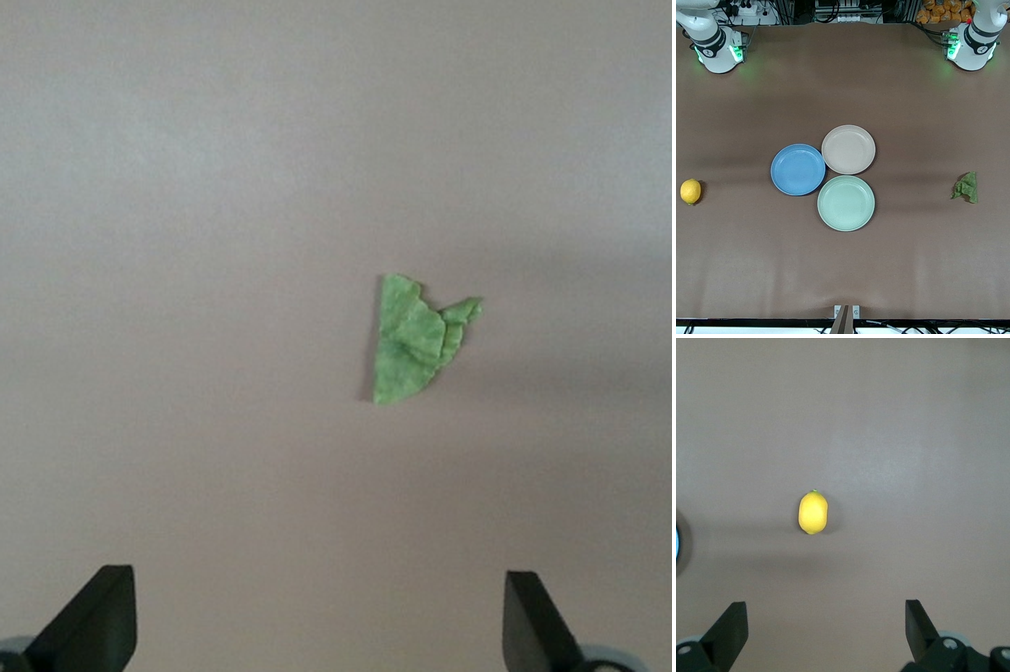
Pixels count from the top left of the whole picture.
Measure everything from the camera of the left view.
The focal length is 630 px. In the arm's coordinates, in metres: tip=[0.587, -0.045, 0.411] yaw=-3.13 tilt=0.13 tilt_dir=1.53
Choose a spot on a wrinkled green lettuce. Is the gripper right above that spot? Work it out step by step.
Wrinkled green lettuce: pixel (415, 340)
Going straight down, the gripper lands at: (351, 332)
Gap right in the picture ≈ 0.058 m
Gap up in the picture ≈ -0.007 m
Picture right, in the arm's axes = (cos(yaw), sin(yaw)) = (cos(-3.13), sin(-3.13)) = (-1.000, -0.012)
Picture up, in the arm's axes = (-sin(yaw), cos(yaw)) = (0.012, -1.000)
Move = gap right × picture right + gap up × picture up = 0.058 × (-1.000, -0.012) + (-0.007) × (0.012, -1.000) = (-0.058, 0.006) m
Goal = tip + move = (0.587, -0.045) + (-0.058, 0.006) = (0.529, -0.039) m
Length of the move = √((-0.058)² + 0.006²) = 0.058 m
Lined up (within 0.02 m)? 0.058 ≥ 0.02, so no
